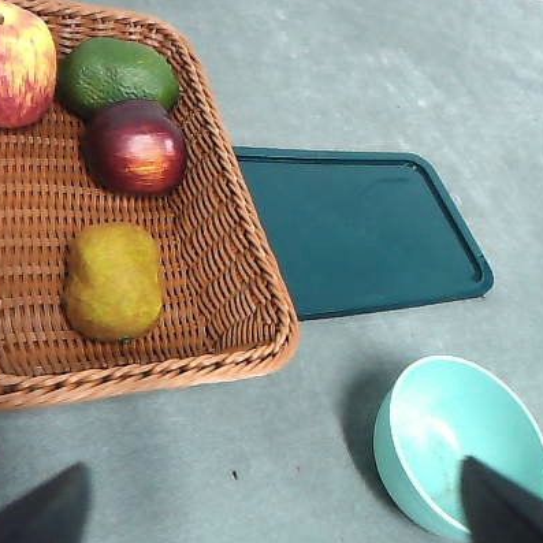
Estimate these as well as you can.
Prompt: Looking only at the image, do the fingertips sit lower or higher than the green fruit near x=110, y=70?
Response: lower

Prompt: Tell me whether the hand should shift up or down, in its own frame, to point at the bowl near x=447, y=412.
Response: down

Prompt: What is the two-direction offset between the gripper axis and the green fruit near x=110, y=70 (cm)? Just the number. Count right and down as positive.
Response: -11.1, -8.6

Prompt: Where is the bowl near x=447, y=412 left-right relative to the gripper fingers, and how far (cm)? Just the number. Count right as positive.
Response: 12.5

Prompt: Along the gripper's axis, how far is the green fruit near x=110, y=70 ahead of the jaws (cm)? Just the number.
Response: 34.1

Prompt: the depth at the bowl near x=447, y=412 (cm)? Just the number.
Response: 45.8

